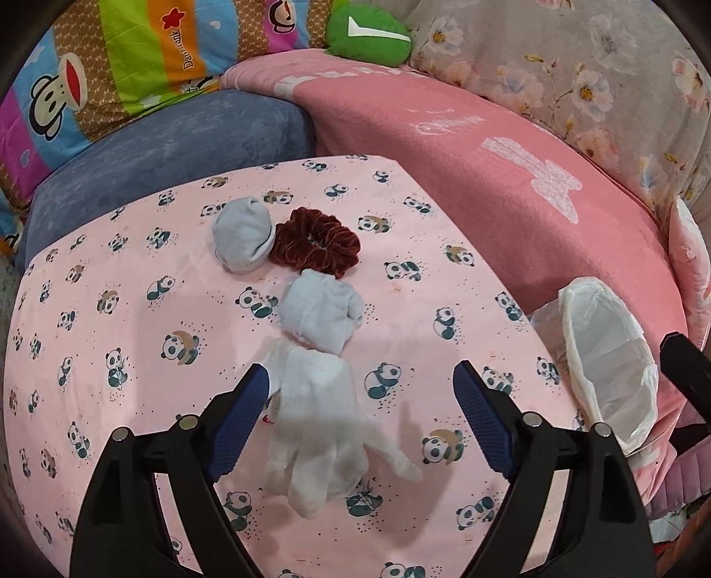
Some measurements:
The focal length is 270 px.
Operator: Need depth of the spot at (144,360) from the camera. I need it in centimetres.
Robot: 16.6 cm
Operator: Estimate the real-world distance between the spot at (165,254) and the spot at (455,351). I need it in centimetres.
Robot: 29.4 cm
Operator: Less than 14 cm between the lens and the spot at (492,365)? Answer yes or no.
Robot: no
